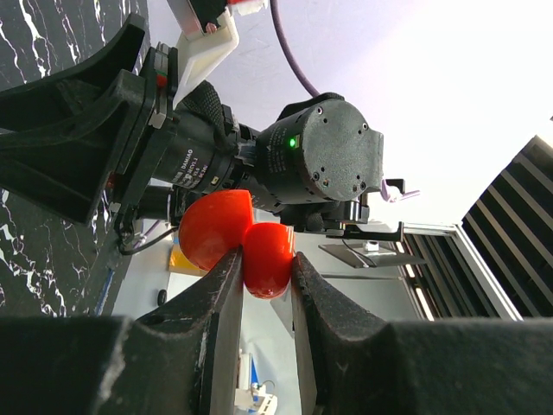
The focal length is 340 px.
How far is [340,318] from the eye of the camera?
0.074 metres

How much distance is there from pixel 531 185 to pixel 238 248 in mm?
2649

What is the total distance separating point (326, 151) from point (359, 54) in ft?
2.035

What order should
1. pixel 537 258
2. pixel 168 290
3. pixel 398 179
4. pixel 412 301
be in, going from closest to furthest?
pixel 398 179 → pixel 168 290 → pixel 537 258 → pixel 412 301

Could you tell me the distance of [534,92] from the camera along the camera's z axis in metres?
0.781

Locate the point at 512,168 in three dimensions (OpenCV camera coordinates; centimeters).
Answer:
(164.3, -28.3, 226.7)

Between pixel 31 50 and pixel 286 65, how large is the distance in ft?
1.771

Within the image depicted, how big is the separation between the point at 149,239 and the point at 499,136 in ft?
2.977

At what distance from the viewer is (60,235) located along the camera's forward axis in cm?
34.1

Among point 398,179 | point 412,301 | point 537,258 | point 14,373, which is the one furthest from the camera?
point 412,301

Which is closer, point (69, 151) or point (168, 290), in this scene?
point (69, 151)

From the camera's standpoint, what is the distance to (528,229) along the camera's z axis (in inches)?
85.58

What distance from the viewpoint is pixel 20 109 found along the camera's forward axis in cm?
21.2

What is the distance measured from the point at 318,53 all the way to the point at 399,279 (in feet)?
9.599

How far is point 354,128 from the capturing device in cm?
19.1

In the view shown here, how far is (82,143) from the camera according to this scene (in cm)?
18.1

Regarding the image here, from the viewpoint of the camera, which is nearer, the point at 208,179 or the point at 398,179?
the point at 208,179

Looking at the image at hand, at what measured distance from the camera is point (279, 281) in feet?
0.433

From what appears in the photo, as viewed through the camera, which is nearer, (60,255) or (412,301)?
(60,255)

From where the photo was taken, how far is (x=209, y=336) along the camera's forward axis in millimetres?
72

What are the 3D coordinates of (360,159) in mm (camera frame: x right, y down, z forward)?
(52, -29, 193)

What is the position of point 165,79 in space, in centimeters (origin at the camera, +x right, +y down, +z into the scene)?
(-5.7, -7.1, 18.5)

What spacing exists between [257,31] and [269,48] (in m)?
0.042
